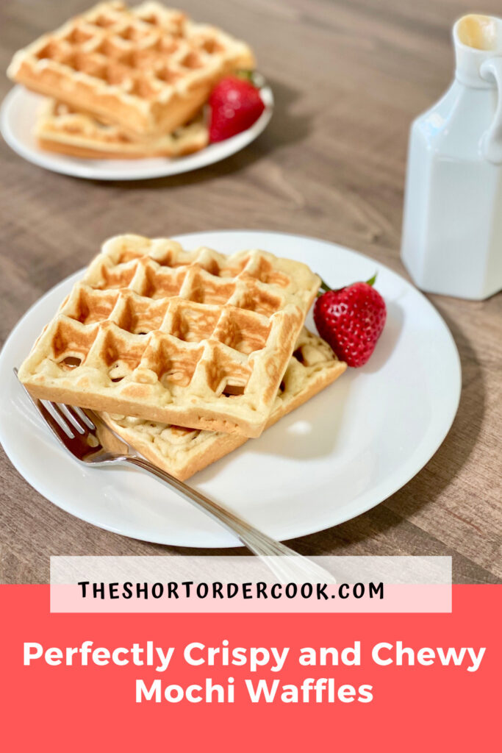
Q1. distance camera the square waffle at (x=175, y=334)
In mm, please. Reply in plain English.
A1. Relative to the camera, the square waffle at (x=175, y=334) sits at a depth of 522 mm.

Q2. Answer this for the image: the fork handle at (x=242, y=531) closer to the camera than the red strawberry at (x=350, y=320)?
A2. Yes.

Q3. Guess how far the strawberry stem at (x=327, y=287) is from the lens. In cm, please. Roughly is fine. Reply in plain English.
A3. In this image, the depth of the strawberry stem at (x=327, y=287) is roughly 55 cm.

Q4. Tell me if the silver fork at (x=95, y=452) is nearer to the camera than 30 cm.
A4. No.

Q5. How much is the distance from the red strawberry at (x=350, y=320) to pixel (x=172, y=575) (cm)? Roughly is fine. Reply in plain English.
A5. The Euclidean distance from the red strawberry at (x=350, y=320) to pixel (x=172, y=575) measures 15 cm.

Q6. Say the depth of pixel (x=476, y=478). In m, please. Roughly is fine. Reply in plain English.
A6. In this image, the depth of pixel (x=476, y=478) is roughly 0.50 m.

